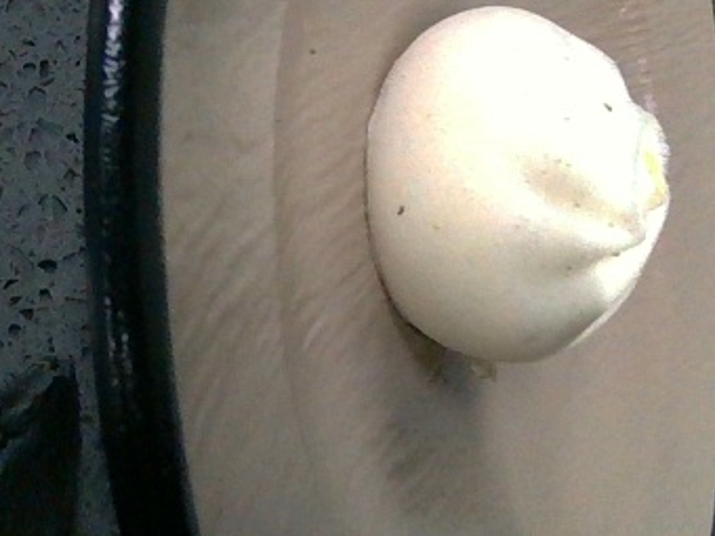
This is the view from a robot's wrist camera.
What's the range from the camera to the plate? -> The depth is 82 millimeters.
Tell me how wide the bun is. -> Close to 46 millimeters.
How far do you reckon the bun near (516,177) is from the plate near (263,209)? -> It comes to 44 millimeters.
